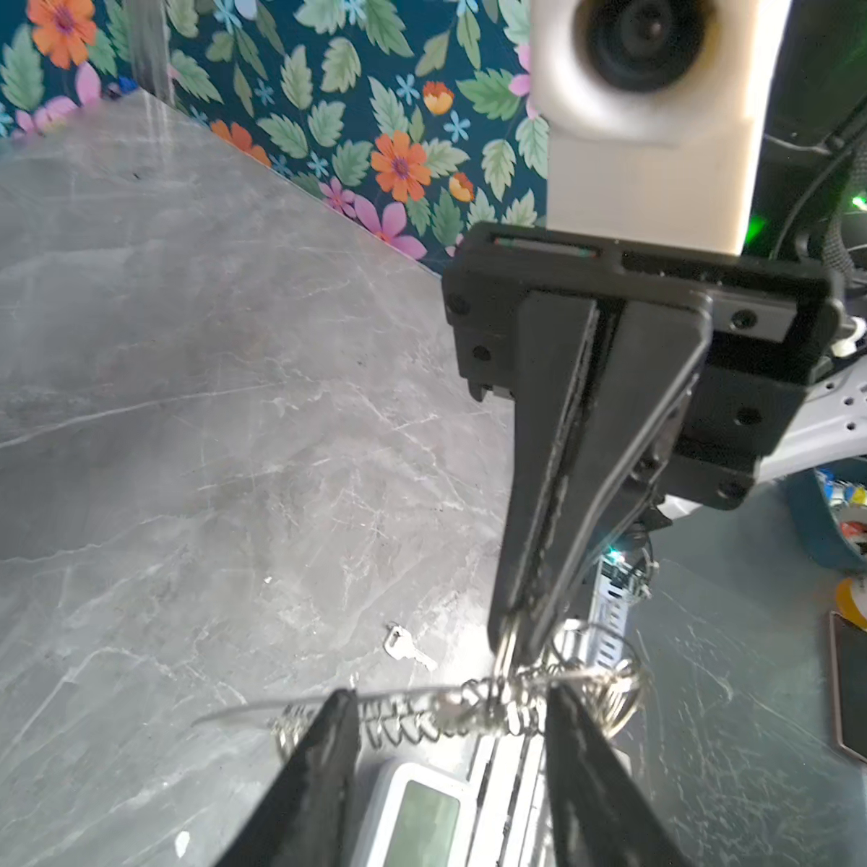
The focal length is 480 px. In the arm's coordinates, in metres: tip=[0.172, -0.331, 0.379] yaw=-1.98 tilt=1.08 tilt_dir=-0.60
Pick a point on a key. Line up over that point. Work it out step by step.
Key: pixel (399, 645)
Where the gripper would land: (294, 768)
Gap right in the picture ≈ 0.077 m
Gap up in the picture ≈ 0.090 m
Picture right, in the arm's axes = (cos(yaw), sin(yaw)) = (cos(-1.98), sin(-1.98)) = (-0.398, -0.917)
Picture up, in the arm's axes = (-sin(yaw), cos(yaw)) = (0.917, -0.398)
Move = gap right × picture right + gap up × picture up = 0.077 × (-0.398, -0.917) + 0.090 × (0.917, -0.398) = (0.052, -0.106) m
Target = tip + move = (0.172, -0.331) + (0.052, -0.106) = (0.224, -0.437) m
Length of the move = √(0.052² + (-0.106)²) = 0.118 m
Already lined up (within 0.02 m)? 0.118 ≥ 0.02, so no
